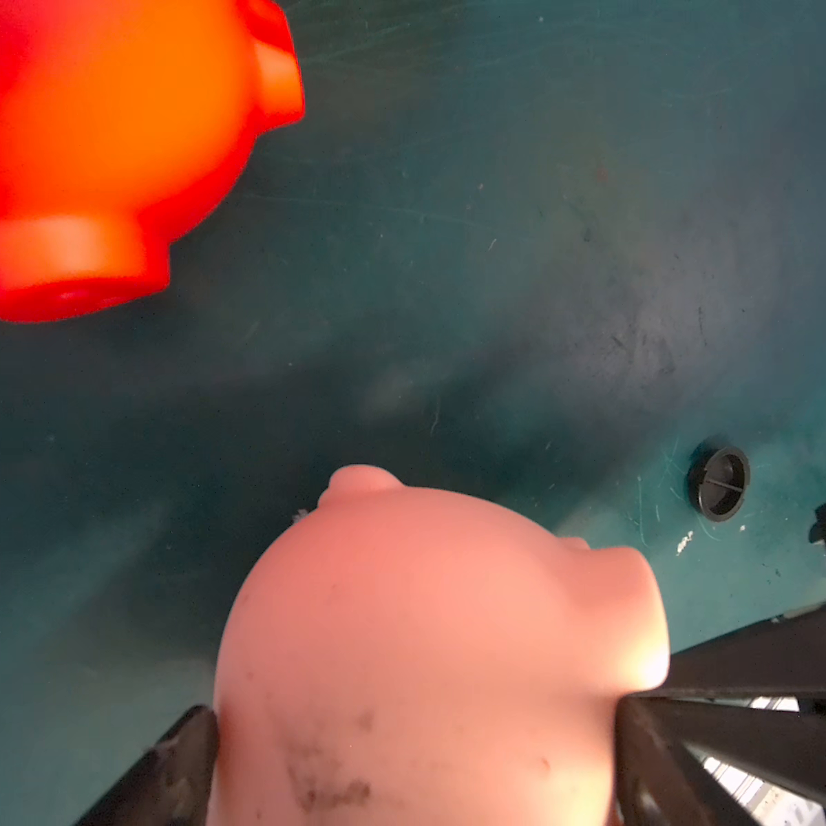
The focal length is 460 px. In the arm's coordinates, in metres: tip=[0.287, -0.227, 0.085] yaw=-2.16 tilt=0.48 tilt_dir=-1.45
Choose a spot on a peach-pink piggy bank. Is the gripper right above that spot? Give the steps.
Peach-pink piggy bank: pixel (440, 643)
Spot straight below the gripper: (413, 688)
Error right in the picture ~ 0.002 m
Error up in the picture ~ 0.015 m
Picture right, in the arm's axes = (cos(yaw), sin(yaw)) = (cos(-2.16), sin(-2.16)) = (-0.556, -0.831)
Picture up, in the arm's axes = (-sin(yaw), cos(yaw)) = (0.831, -0.556)
Move = error right * picture right + error up * picture up = 0.002 * (-0.556, -0.831) + 0.015 * (0.831, -0.556) = (0.011, -0.010) m
Goal = tip + move = (0.287, -0.227) + (0.011, -0.010) = (0.298, -0.237) m
Length of the move = sqrt(0.011**2 + (-0.010)**2) = 0.015 m
Lined up (within 0.02 m)? 0.015 < 0.02, so yes
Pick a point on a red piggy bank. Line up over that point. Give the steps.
Red piggy bank: pixel (8, 144)
Spot straight below the gripper: (413, 688)
Error right in the picture ~ -0.056 m
Error up in the picture ~ 0.090 m
Picture right, in the arm's axes = (cos(yaw), sin(yaw)) = (cos(-2.16), sin(-2.16)) = (-0.556, -0.831)
Picture up, in the arm's axes = (-sin(yaw), cos(yaw)) = (0.831, -0.556)
Move = error right * picture right + error up * picture up = -0.056 * (-0.556, -0.831) + 0.090 * (0.831, -0.556) = (0.106, -0.004) m
Goal = tip + move = (0.287, -0.227) + (0.106, -0.004) = (0.393, -0.231) m
Length of the move = sqrt(0.106**2 + (-0.004)**2) = 0.106 m
Lined up before the move (within 0.02 m)? 0.106 >= 0.02, so no
